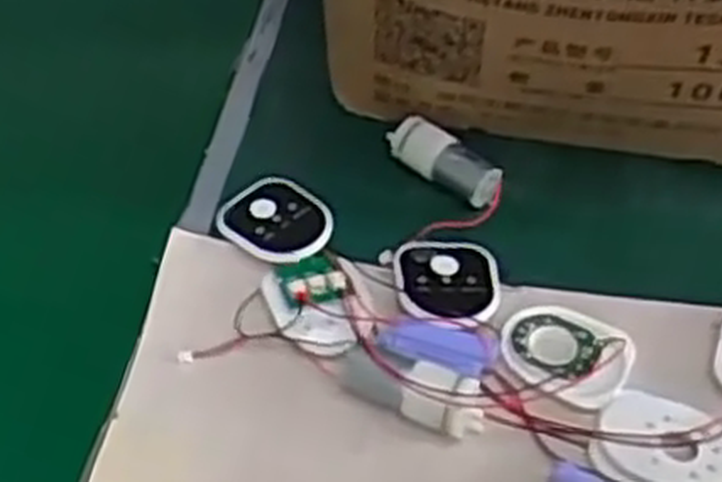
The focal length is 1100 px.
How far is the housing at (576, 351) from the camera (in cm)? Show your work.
Edges: (502, 325), (627, 380)
Actual size ~ 6.3 cm
Size in the image = sqrt((627 - 502)**2 + (380 - 325)**2) = 137 px
Depth = focal length * actual size / size in the image = 1100 * 6.3 / 137 = 50.6 cm
